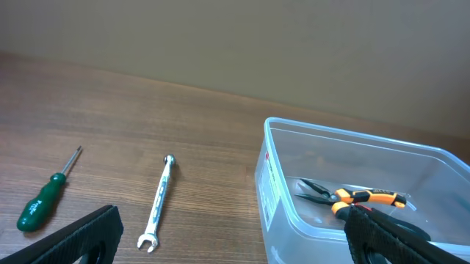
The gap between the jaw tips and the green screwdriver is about 25.2 cm.
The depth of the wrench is 24.7 cm.
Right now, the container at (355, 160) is 33.9 cm from the gripper tips.
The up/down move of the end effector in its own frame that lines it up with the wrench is 13.5 cm down.
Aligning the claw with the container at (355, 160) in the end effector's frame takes 18.9 cm to the right and 13.4 cm down.
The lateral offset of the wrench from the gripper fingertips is 9.0 cm to the left.
